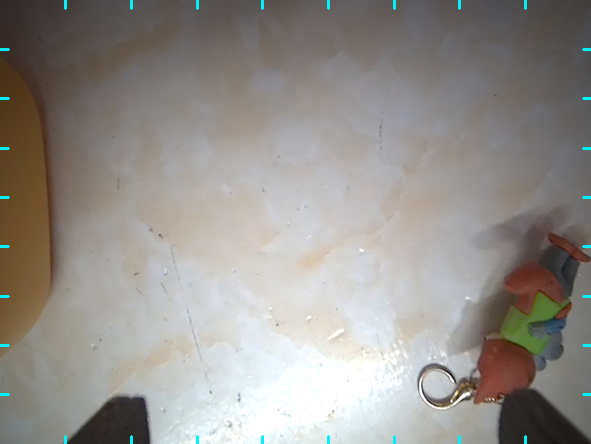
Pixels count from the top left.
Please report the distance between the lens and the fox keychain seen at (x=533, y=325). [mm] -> 218
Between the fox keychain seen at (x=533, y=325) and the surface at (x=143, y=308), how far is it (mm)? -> 197
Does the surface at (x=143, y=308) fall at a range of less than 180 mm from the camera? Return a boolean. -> False
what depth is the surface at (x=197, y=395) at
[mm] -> 261
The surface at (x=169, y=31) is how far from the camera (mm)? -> 225
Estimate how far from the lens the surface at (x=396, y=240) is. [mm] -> 237
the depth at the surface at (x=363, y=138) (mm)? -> 228
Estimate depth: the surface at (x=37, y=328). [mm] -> 260
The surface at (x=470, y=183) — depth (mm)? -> 228
